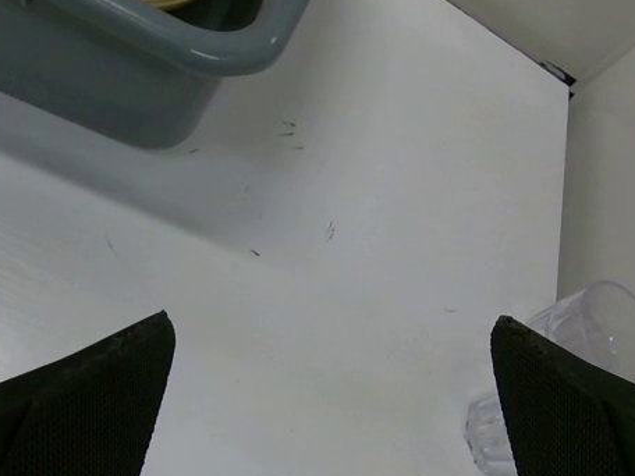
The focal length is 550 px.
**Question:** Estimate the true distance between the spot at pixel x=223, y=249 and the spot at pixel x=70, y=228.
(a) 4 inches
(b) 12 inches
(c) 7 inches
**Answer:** a

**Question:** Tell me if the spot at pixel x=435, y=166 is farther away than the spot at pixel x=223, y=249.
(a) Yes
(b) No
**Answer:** a

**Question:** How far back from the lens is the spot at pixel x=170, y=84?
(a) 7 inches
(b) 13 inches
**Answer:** b

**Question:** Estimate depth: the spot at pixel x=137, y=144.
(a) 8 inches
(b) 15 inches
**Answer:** b

